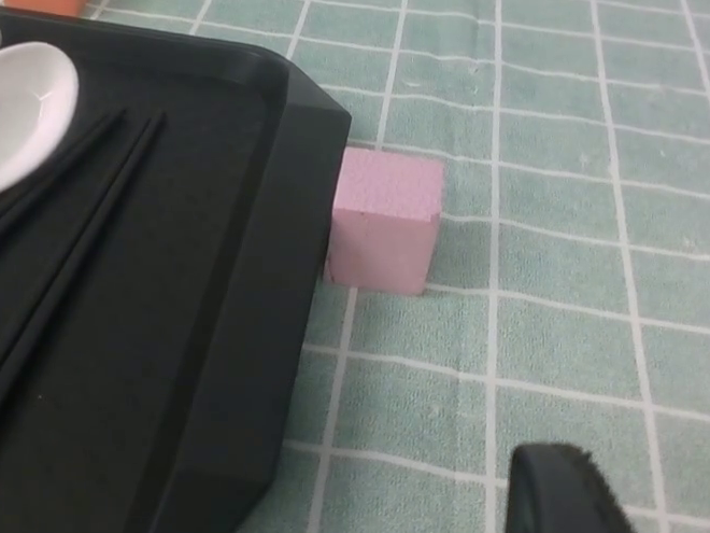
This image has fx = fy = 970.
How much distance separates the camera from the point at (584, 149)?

0.427 metres, roughly.

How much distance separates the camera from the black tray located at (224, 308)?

0.292 metres, roughly.

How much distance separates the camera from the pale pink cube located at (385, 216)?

0.327 metres, roughly.

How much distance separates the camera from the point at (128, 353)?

0.304 metres, roughly.

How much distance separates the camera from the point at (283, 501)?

0.274 metres, roughly.

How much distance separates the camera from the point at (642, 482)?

0.292 metres, roughly.

